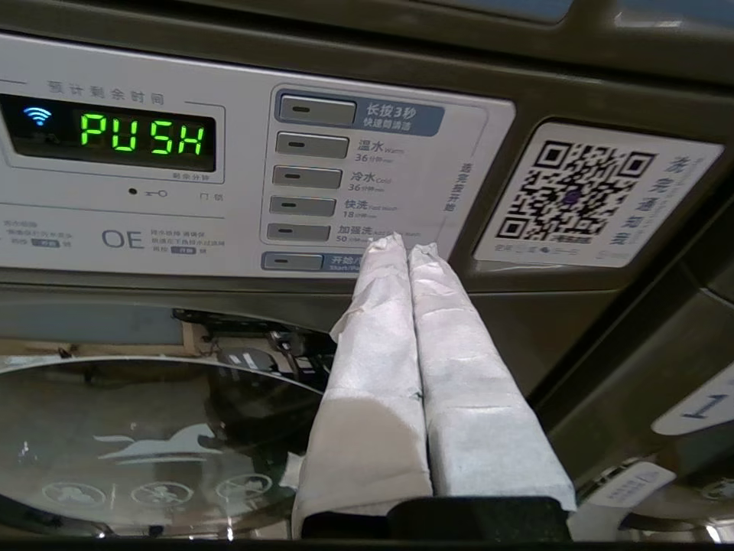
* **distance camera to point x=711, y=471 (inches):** 21.4
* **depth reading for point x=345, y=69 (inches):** 6.8
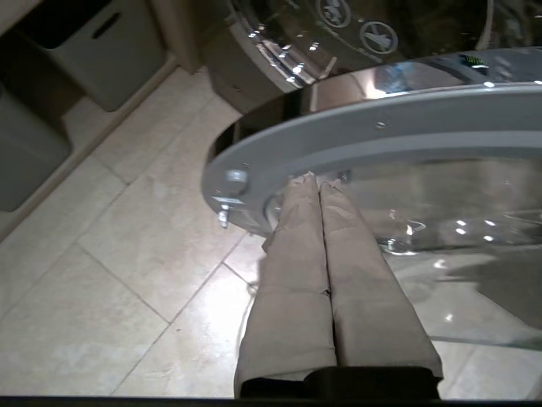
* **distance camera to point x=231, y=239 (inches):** 40.5
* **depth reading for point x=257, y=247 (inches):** 40.0
